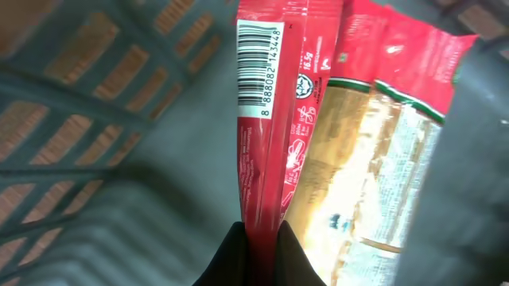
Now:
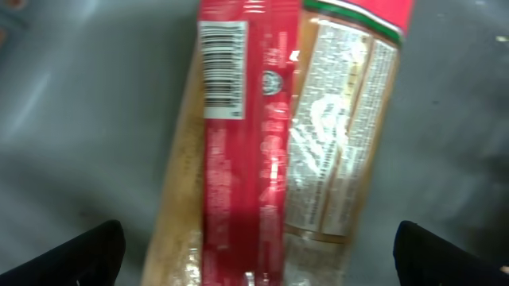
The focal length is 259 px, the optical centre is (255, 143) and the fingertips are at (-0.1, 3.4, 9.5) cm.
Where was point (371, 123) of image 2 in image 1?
[422, 175]
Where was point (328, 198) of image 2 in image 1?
[395, 222]
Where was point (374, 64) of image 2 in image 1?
[429, 137]
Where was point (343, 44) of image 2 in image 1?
[412, 126]
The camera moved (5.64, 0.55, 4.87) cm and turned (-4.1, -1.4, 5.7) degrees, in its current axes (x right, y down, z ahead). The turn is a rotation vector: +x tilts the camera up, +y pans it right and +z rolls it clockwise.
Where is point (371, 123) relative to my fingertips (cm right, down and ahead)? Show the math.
Match in image 1: (422, 175)
Lens distortion: small
Corrected for the turn = (422, 175) rotated by (4.1, 1.4, -5.7) degrees = (432, 139)
Shift in x = 432 - 371 = 61 px
Pixels from centre = 432 - 255 = 177 px
Depth = (focal length * move right - pixels from centre * move ahead) / shift = (259 * 5.64 - 177 * 4.87) / 61 = (1460.76 - 861.99) / 61 = 598.77 / 61 = 9.8 cm
Right of the camera = (x - centre x) * depth / focal length = (371 - 255) * 9.8 / 259 = 4.4 cm
Down from the camera = (y - centre y) * depth / focal length = (123 - 143) * 9.8 / 259 = -0.8 cm
From the fingertips = (right, down, depth) - fingertips = (4.4, -0.8, 9.8) - (-0.1, 3.4, 9.5) = (4.5, -4.2, 0.3) cm
Between the fingers? no
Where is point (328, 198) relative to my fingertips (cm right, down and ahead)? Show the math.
Match in image 1: (395, 222)
Lens distortion: small
Corrected for the turn = (395, 222) rotated by (4.1, 1.4, -5.7) degrees = (407, 189)
Shift in x = 407 - 328 = 79 px
Pixels from centre = 407 - 255 = 152 px
Depth = (focal length * move right - pixels from centre * move ahead) / shift = (259 * 5.64 - 152 * 4.87) / 79 = (1460.76 - 740.24) / 79 = 720.52 / 79 = 9.1 cm
Right of the camera = (x - centre x) * depth / focal length = (328 - 255) * 9.1 / 259 = 2.6 cm
Down from the camera = (y - centre y) * depth / focal length = (198 - 143) * 9.1 / 259 = 1.9 cm
From the fingertips = (right, down, depth) - fingertips = (2.6, 1.9, 9.1) - (-0.1, 3.4, 9.5) = (2.7, -1.5, -0.4) cm
Between the fingers? maybe
